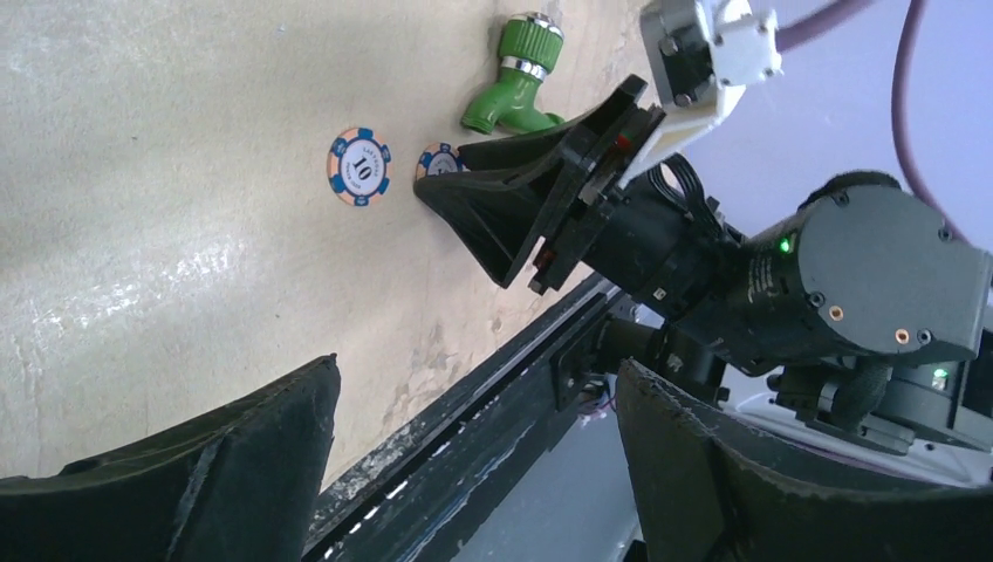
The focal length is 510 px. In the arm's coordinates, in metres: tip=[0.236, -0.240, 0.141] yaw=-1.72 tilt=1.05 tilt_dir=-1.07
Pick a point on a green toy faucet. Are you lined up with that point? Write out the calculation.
Green toy faucet: at (532, 40)
Going straight down, the gripper lands at: (238, 288)
Error right in the picture ≈ 0.185 m
Error up in the picture ≈ 0.124 m
Picture right, in the arm's axes = (cos(yaw), sin(yaw)) = (cos(-1.72), sin(-1.72)) = (-0.149, -0.989)
Picture up, in the arm's axes = (-sin(yaw), cos(yaw)) = (0.989, -0.149)
Move = error right × picture right + error up × picture up = 0.185 × (-0.149, -0.989) + 0.124 × (0.989, -0.149) = (0.095, -0.201) m
Goal = tip + move = (0.236, -0.240) + (0.095, -0.201) = (0.331, -0.441) m
Distance to move = √(0.095² + (-0.201)²) = 0.222 m
Lined up (within 0.02 m)? 0.222 ≥ 0.02, so no
